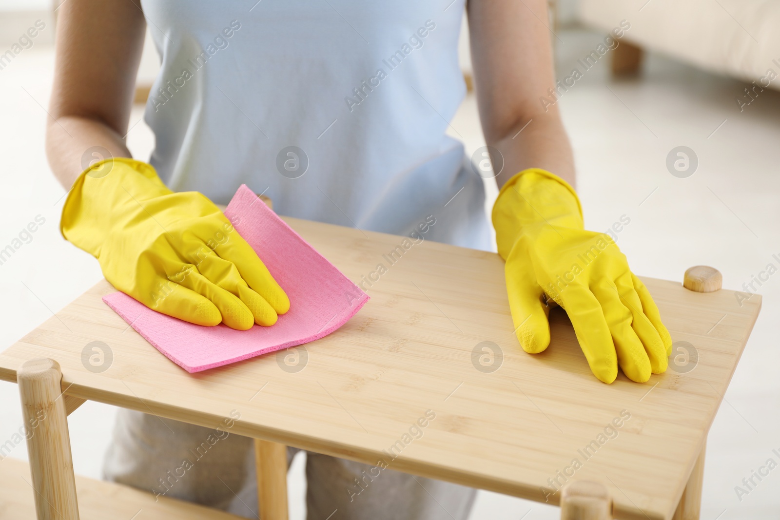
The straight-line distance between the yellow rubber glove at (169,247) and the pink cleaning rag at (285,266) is 0.10 metres.
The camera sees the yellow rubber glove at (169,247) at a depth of 1.00 metres.
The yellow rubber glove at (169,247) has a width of 0.11 metres.
